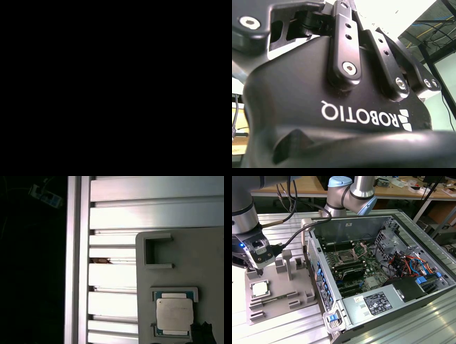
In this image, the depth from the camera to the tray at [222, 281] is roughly 22.7 centimetres.
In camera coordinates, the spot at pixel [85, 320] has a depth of 29.0 centimetres.
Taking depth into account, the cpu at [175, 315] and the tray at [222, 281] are 6.7 centimetres apart.
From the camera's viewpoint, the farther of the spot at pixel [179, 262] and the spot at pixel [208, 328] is the spot at pixel [179, 262].
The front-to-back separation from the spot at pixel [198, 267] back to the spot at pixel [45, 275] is 110.7 centimetres.
